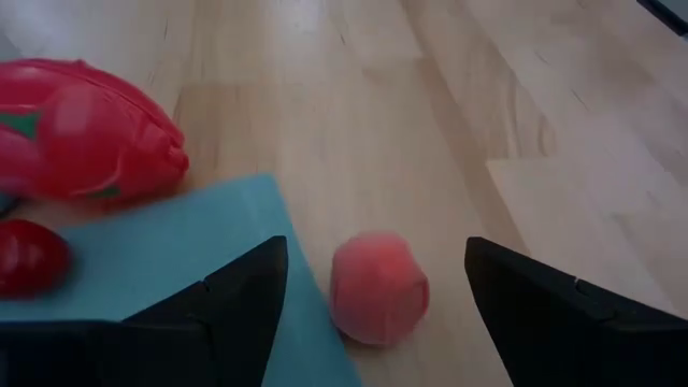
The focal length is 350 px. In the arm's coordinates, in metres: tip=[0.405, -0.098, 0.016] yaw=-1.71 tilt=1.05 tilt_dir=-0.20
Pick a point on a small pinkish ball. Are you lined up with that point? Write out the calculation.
Small pinkish ball: at (378, 289)
Spot straight below the gripper: (378, 258)
Error right in the picture ≈ -0.001 m
Error up in the picture ≈ -0.012 m
Picture right, in the arm's axes = (cos(yaw), sin(yaw)) = (cos(-1.71), sin(-1.71)) = (-0.139, -0.990)
Picture up, in the arm's axes = (-sin(yaw), cos(yaw)) = (0.990, -0.139)
Move = error right · picture right + error up · picture up = -0.001 · (-0.139, -0.990) + (-0.012) · (0.990, -0.139) = (-0.012, 0.003) m
Goal = tip + move = (0.405, -0.098) + (-0.012, 0.003) = (0.393, -0.095) m
Length of the move = √((-0.012)² + 0.003²) = 0.012 m
Lined up (within 0.02 m)? 0.012 < 0.02, so yes
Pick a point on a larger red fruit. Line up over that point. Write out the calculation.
Larger red fruit: at (80, 145)
Spot straight below the gripper: (378, 258)
Error right in the picture ≈ -0.092 m
Error up in the picture ≈ 0.022 m
Picture right, in the arm's axes = (cos(yaw), sin(yaw)) = (cos(-1.71), sin(-1.71)) = (-0.139, -0.990)
Picture up, in the arm's axes = (-sin(yaw), cos(yaw)) = (0.990, -0.139)
Move = error right · picture right + error up · picture up = -0.092 · (-0.139, -0.990) + 0.022 · (0.990, -0.139) = (0.035, 0.088) m
Goal = tip + move = (0.405, -0.098) + (0.035, 0.088) = (0.440, -0.010) m
Length of the move = √(0.035² + 0.088²) = 0.095 m
Lined up before the move (within 0.02 m)? 0.095 ≥ 0.02, so no
